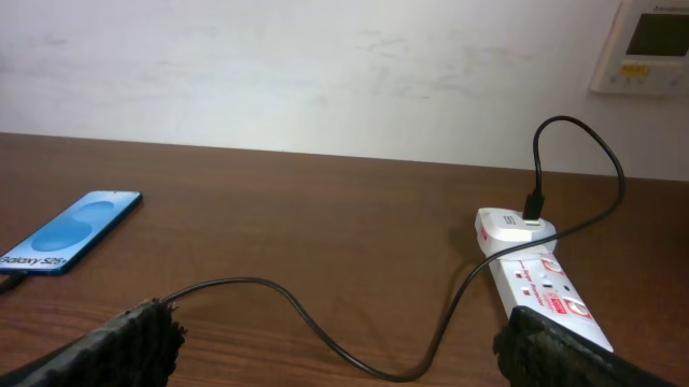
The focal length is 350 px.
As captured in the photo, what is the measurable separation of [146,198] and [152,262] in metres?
0.149

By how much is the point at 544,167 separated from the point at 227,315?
56.7cm

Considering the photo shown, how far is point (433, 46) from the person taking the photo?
532 millimetres

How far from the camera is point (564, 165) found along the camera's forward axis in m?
0.603

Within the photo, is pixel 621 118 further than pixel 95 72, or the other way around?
pixel 95 72

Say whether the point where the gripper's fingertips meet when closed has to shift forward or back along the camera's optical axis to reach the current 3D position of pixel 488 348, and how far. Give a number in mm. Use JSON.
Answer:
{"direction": "forward", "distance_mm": 193}

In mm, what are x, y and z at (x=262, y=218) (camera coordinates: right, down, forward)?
(-100, 33, 444)

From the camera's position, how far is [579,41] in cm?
50.8

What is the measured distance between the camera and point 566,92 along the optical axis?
0.544 meters

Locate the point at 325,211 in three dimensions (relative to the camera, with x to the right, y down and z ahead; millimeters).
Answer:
(-21, 25, 468)

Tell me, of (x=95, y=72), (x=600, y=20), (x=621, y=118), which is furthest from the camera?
(x=95, y=72)

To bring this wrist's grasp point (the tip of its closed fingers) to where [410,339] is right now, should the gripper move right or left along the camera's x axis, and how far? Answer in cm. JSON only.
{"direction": "right", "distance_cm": 5.9}

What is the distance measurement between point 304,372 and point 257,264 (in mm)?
134

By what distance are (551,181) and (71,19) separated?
2.731ft

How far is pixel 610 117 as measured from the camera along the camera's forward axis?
554mm

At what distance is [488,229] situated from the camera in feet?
1.147

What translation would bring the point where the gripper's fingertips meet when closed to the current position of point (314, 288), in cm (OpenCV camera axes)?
(-2.6, 5.9, 24.5)

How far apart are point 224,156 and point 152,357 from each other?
1.832ft

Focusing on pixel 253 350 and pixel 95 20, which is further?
pixel 95 20

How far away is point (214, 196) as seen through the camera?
1.611ft

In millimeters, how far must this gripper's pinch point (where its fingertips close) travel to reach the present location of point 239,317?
241

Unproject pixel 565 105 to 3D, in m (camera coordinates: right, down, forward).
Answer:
(0.358, -0.138, 0.553)

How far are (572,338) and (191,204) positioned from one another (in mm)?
469

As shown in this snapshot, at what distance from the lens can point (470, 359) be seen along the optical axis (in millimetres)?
279

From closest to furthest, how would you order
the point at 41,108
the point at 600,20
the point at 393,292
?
the point at 393,292 < the point at 600,20 < the point at 41,108

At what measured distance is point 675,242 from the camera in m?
0.435
